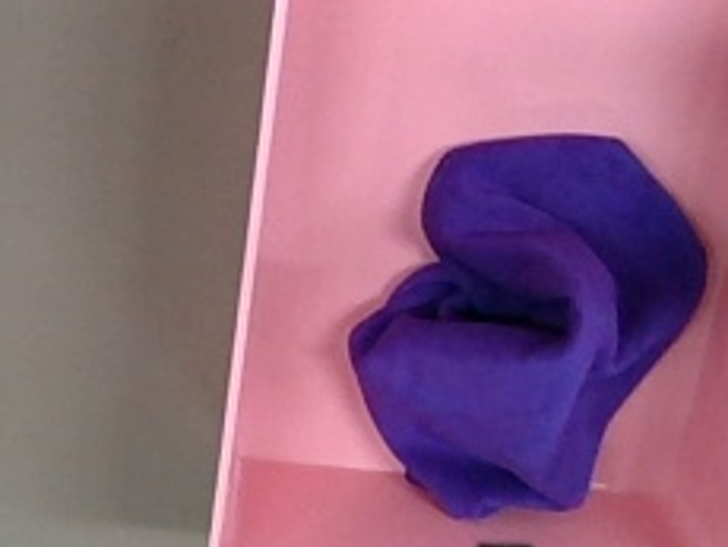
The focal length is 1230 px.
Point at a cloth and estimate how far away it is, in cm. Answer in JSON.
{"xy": [530, 327], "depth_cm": 54.1}
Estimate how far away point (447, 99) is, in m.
0.55
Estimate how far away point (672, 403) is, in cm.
59.8
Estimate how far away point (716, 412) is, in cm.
57.4
